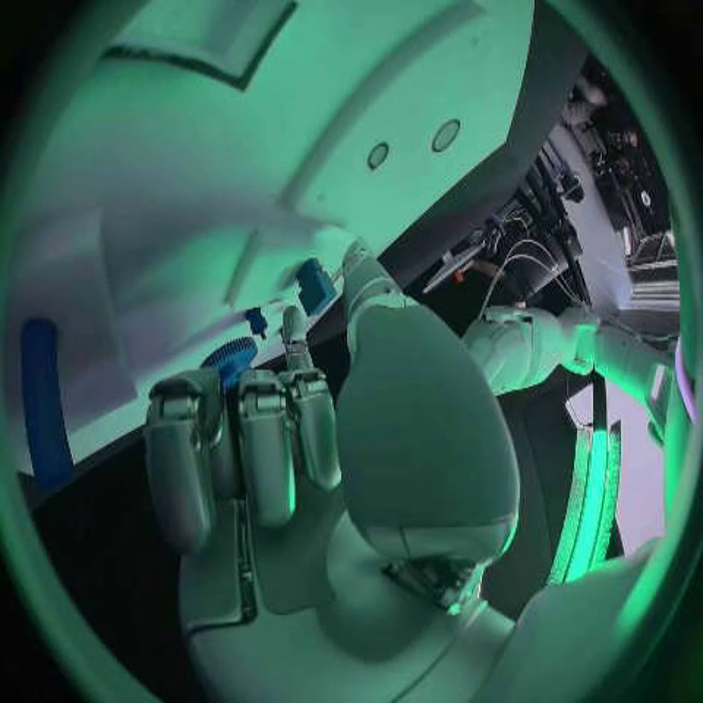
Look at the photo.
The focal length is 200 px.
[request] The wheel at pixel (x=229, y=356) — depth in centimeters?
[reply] ~15.6 centimeters
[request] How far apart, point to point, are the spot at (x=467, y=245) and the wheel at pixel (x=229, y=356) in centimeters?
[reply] ~154.8 centimeters
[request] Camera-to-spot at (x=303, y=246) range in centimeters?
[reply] ~11.1 centimeters
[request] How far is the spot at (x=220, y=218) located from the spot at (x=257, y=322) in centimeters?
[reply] ~8.8 centimeters
